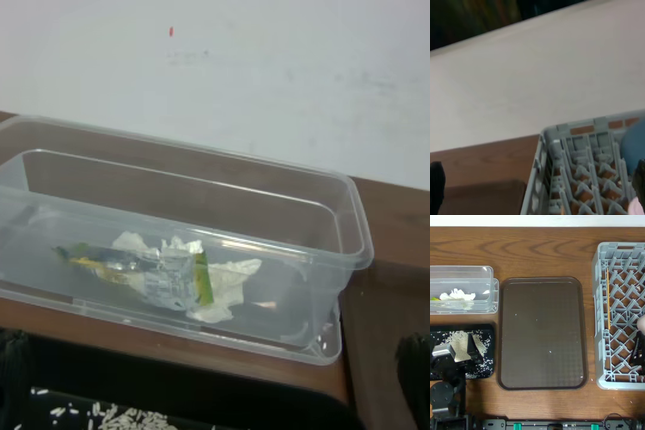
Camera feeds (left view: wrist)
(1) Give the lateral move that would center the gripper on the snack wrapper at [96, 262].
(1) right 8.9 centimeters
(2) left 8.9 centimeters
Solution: (2) left 8.9 centimeters
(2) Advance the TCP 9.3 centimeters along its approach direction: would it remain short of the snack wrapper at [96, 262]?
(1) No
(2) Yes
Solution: (2) Yes
